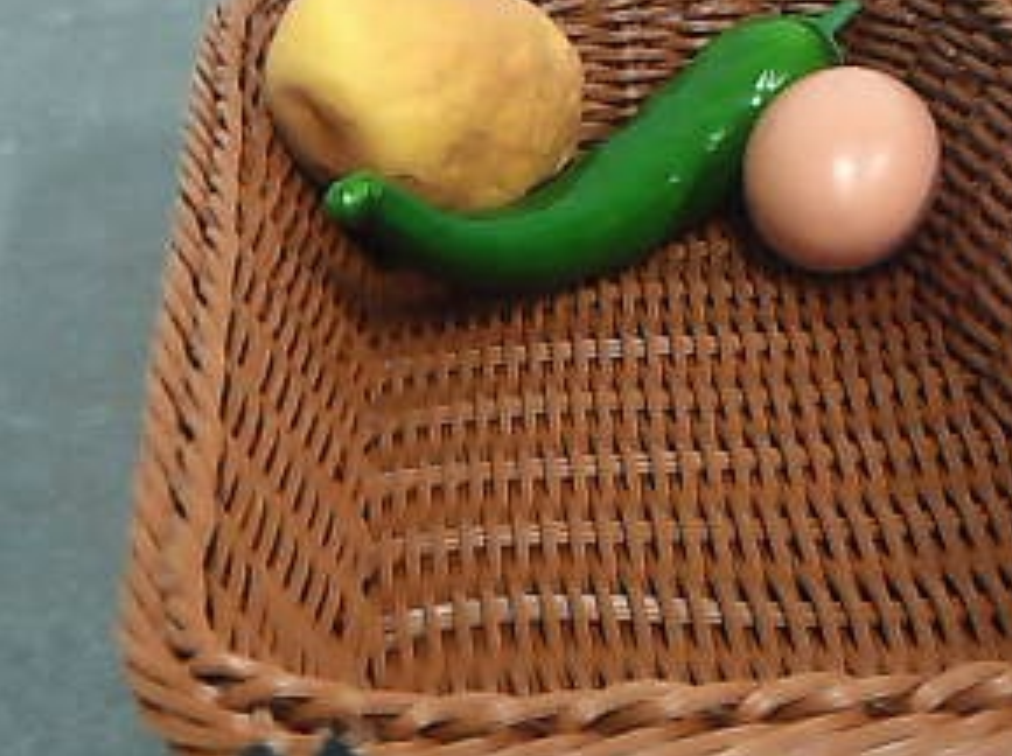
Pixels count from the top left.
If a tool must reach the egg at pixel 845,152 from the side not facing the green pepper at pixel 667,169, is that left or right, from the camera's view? right
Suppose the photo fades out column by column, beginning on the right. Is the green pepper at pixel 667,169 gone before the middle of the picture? yes
